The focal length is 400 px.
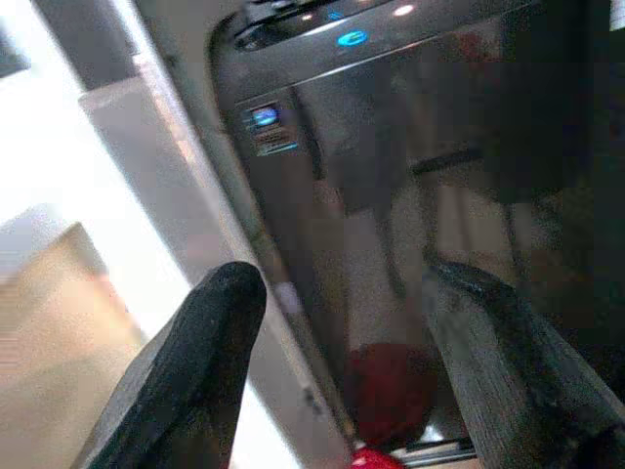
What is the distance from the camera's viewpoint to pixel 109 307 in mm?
354

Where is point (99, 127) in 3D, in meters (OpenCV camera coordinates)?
(-0.163, -0.082, 0.297)

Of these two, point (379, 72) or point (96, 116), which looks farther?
point (379, 72)

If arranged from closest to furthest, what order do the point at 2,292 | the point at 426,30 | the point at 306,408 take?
1. the point at 2,292
2. the point at 426,30
3. the point at 306,408

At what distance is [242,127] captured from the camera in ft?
1.502

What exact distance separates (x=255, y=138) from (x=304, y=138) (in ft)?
0.187

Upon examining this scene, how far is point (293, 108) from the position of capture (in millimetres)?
441

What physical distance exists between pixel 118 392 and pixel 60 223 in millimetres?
292

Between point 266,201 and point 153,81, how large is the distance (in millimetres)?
183

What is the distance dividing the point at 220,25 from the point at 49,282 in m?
0.305

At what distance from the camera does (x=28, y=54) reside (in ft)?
0.899

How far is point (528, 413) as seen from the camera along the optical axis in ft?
0.195

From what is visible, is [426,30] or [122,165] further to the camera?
[426,30]

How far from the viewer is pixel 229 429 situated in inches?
2.84

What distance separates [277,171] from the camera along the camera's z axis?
0.476 m

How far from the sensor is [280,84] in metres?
0.434

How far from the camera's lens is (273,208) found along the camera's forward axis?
0.500 m

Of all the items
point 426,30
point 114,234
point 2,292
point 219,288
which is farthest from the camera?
point 426,30

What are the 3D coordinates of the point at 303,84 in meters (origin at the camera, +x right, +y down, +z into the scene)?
(-0.013, -0.164, 0.430)

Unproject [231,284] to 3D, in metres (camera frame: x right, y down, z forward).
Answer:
(-0.017, 0.010, 0.081)

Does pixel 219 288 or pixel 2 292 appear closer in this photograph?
pixel 219 288

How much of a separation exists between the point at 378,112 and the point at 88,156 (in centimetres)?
29.0

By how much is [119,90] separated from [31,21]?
73mm
